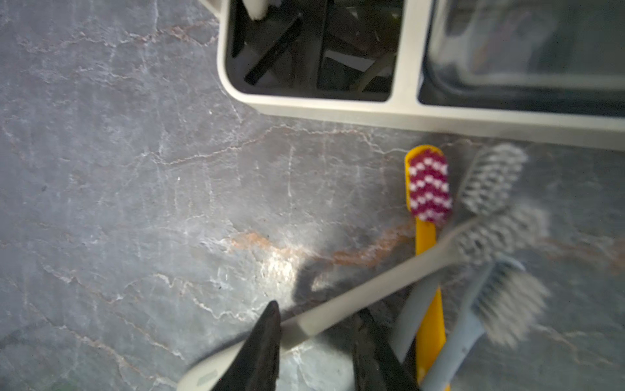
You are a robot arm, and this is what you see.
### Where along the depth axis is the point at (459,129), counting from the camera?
around 3.0 inches

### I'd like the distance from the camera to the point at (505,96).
around 2.5 inches

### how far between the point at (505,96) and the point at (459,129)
around 0.6 inches

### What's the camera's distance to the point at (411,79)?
around 2.7 inches

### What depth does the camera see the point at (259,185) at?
around 4.2 inches

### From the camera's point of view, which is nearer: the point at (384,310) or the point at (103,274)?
the point at (384,310)

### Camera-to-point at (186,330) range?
around 5.0 inches

